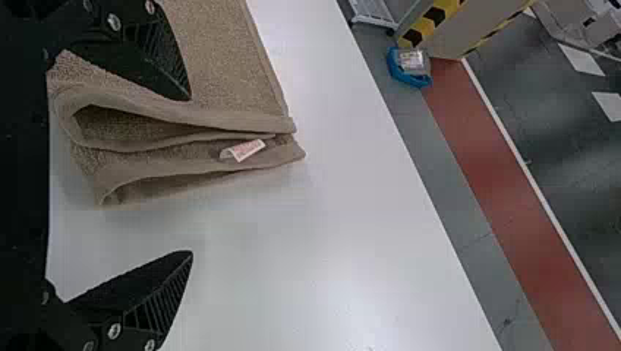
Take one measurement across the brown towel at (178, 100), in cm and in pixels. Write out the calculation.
True span: about 16.9 cm
Opposite edges: (72, 140), (269, 66)
Span in pixels = sqrt((269 - 72)^2 + (140 - 66)^2) = 210 px
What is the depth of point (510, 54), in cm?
359.7
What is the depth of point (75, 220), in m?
0.196
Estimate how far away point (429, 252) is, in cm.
33.9
